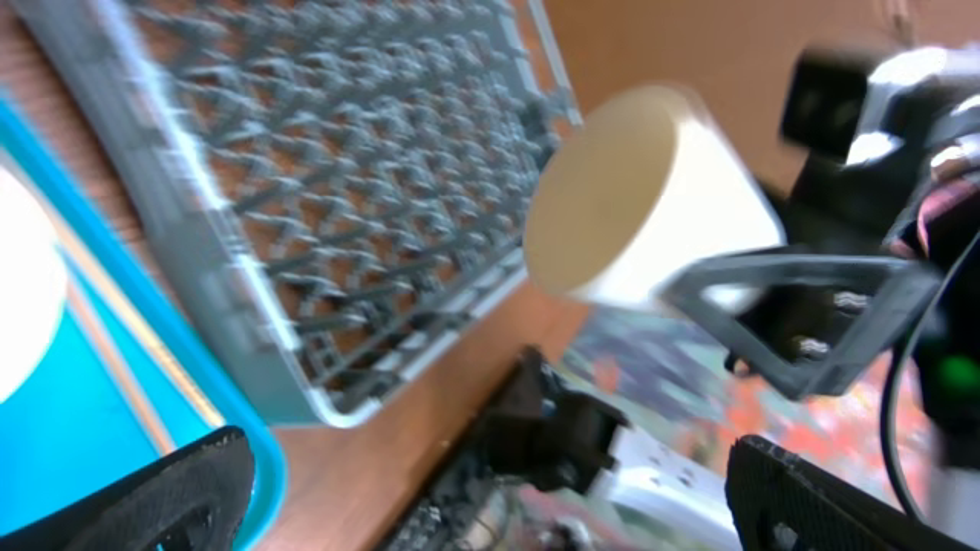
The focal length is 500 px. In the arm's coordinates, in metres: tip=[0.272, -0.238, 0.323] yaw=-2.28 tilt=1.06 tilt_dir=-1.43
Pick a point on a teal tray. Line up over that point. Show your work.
Teal tray: pixel (77, 444)
Spot straight below the gripper: (79, 416)
Gap right in the picture ≈ 0.002 m
Gap up in the picture ≈ -0.016 m
Picture right, in the arm's axes = (cos(yaw), sin(yaw)) = (cos(-2.28), sin(-2.28)) = (-0.651, -0.759)
Picture up, in the arm's axes = (-sin(yaw), cos(yaw)) = (0.759, -0.651)
Move = gap right * picture right + gap up * picture up = 0.002 * (-0.651, -0.759) + (-0.016) * (0.759, -0.651) = (-0.013, 0.009) m
New position = tip + move = (0.272, -0.238) + (-0.013, 0.009) = (0.259, -0.229) m
Distance to move = sqrt((-0.013)^2 + 0.009^2) = 0.016 m
Lined up before moving (within 0.02 m)? 0.016 < 0.02, so yes
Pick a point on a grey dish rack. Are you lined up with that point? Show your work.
Grey dish rack: pixel (325, 130)
Spot straight below the gripper: (79, 416)
Gap right in the picture ≈ 0.135 m
Gap up in the picture ≈ 0.253 m
Picture right, in the arm's axes = (cos(yaw), sin(yaw)) = (cos(-2.28), sin(-2.28)) = (-0.651, -0.759)
Picture up, in the arm's axes = (-sin(yaw), cos(yaw)) = (0.759, -0.651)
Move = gap right * picture right + gap up * picture up = 0.135 * (-0.651, -0.759) + 0.253 * (0.759, -0.651) = (0.104, -0.267) m
New position = tip + move = (0.272, -0.238) + (0.104, -0.267) = (0.376, -0.505) m
Distance to move = sqrt(0.104^2 + (-0.267)^2) = 0.287 m
Lined up (within 0.02 m)? 0.287 >= 0.02, so no
